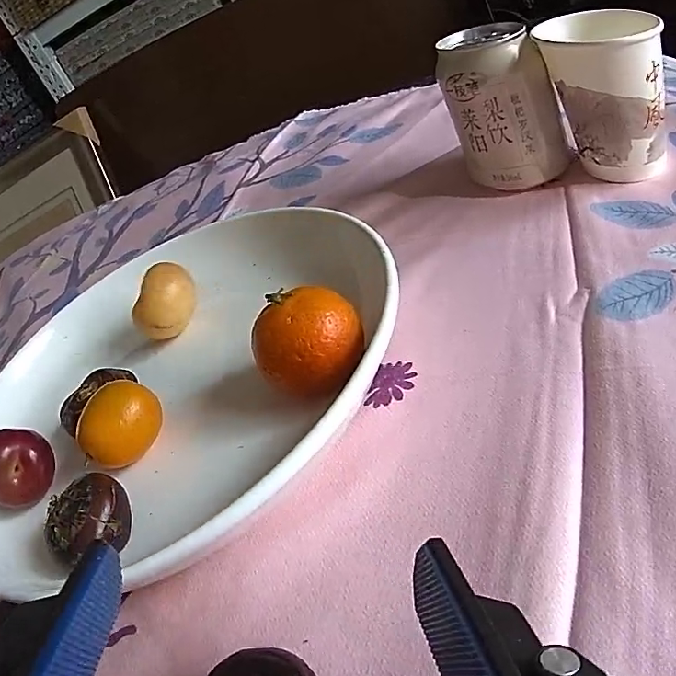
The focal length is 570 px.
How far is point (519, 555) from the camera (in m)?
0.154
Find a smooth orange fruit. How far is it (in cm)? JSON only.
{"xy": [120, 423], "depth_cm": 24.0}
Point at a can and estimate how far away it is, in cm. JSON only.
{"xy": [493, 71], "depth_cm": 24.0}
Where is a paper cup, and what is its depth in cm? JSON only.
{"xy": [605, 63], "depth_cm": 19.6}
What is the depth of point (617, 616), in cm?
12.5
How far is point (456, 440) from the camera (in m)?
0.196
